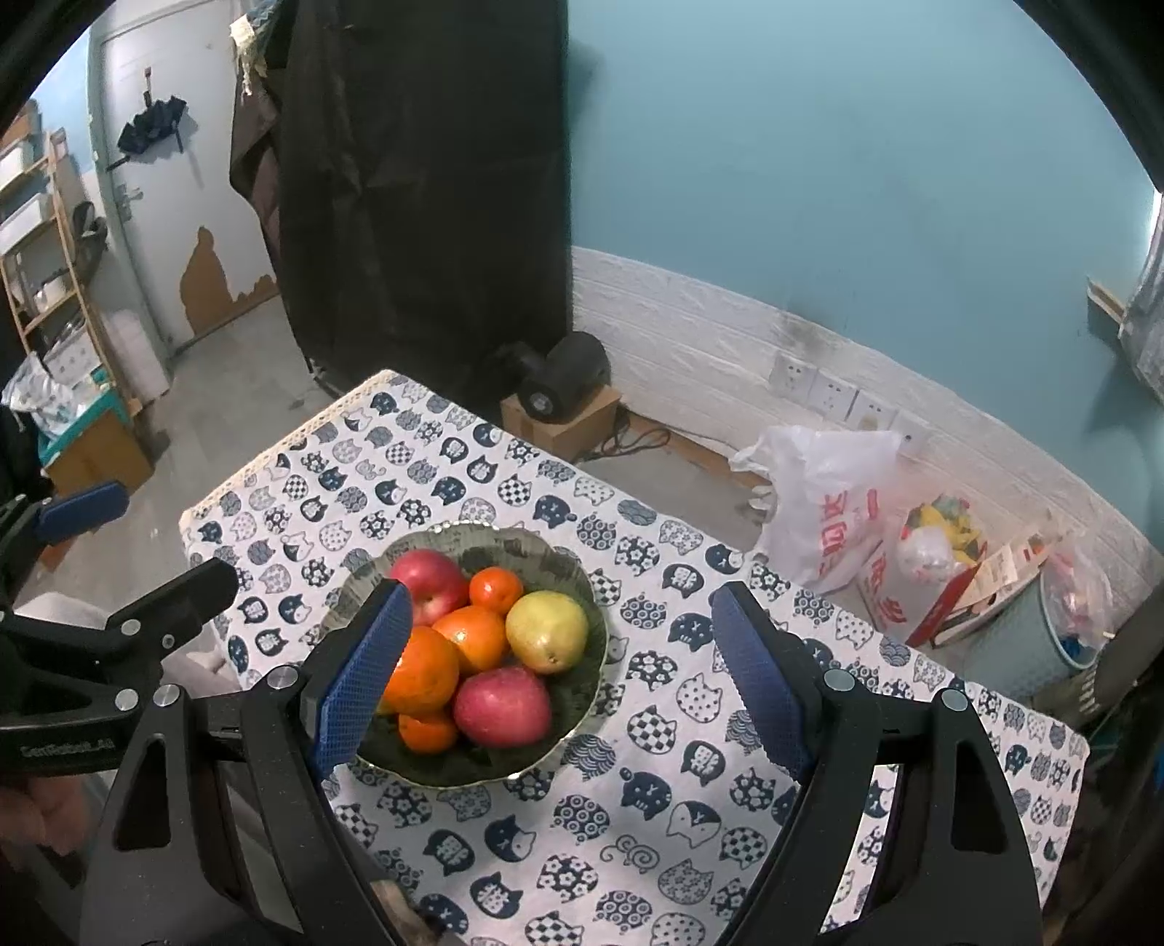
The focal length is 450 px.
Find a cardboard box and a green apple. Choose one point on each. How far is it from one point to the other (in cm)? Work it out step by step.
Cardboard box: pixel (591, 425), depth ~ 102.9 cm
Green apple: pixel (547, 622), depth ~ 31.3 cm
Difference in the image plane ~ 22.9 cm
Depth difference = 102.9 - 31.3 = 71.6 cm
Total distance = sqrt(difference in the image plane**2 + depth difference**2) = sqrt(22.9**2 + 71.6**2) = 75.2 cm
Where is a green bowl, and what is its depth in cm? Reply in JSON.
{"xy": [479, 546], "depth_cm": 45.3}
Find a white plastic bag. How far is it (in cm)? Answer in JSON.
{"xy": [822, 530], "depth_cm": 68.3}
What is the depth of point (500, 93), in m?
0.575
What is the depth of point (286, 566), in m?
0.429
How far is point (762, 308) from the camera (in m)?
0.736
